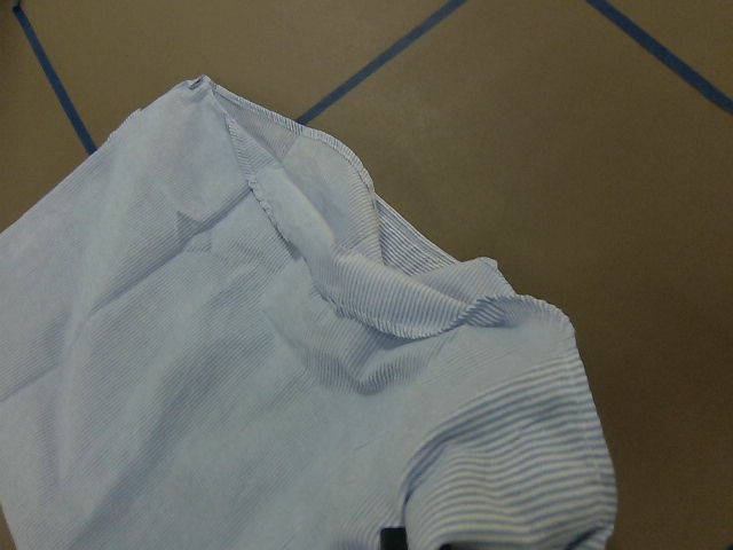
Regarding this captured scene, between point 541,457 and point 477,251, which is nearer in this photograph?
point 541,457

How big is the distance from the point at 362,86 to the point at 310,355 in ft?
0.717

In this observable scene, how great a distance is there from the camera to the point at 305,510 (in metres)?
0.330

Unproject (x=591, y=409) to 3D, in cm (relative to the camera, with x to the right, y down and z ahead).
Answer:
(9.3, 5.7, 22.0)

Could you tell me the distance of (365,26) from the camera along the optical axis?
0.441 meters

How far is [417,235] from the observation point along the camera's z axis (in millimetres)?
371

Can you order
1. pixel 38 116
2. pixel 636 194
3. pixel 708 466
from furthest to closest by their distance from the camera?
pixel 38 116, pixel 636 194, pixel 708 466

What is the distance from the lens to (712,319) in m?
0.315

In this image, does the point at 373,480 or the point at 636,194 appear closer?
the point at 373,480

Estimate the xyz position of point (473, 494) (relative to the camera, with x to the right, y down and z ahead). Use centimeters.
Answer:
(4.1, 8.7, 20.8)

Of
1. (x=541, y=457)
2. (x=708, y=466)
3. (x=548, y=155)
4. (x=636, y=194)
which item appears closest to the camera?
(x=541, y=457)

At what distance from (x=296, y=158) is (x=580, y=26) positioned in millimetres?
234

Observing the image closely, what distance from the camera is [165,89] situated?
478mm

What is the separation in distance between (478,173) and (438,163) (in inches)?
1.20

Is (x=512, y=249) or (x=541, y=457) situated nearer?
(x=541, y=457)

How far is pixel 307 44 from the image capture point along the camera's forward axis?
451mm

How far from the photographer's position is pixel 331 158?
0.399 metres

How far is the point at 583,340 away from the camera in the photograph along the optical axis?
1.080 ft

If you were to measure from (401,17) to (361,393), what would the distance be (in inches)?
11.98

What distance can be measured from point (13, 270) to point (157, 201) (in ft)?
0.476

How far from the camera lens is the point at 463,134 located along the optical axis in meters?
0.391

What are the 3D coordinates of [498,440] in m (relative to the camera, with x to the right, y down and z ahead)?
(0.055, 0.070, 0.223)

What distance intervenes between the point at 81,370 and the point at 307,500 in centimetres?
20.5
